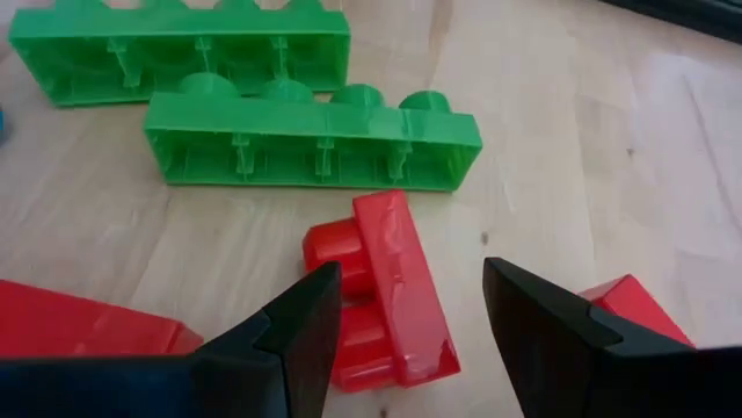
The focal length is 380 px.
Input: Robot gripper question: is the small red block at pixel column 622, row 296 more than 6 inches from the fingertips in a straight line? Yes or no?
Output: no
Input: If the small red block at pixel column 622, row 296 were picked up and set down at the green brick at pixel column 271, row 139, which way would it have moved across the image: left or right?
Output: left
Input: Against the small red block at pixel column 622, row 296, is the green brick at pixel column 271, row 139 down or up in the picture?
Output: up
